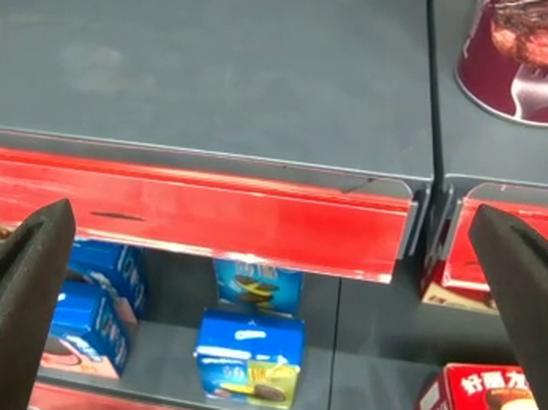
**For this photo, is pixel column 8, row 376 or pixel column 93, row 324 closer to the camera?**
Pixel column 8, row 376

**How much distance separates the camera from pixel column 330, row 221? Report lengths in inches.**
8.7 inches

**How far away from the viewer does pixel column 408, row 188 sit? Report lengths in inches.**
8.4 inches

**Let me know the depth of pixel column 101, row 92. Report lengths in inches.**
9.8 inches

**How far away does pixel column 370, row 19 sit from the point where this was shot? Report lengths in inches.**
11.1 inches

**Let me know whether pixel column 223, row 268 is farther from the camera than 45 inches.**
No

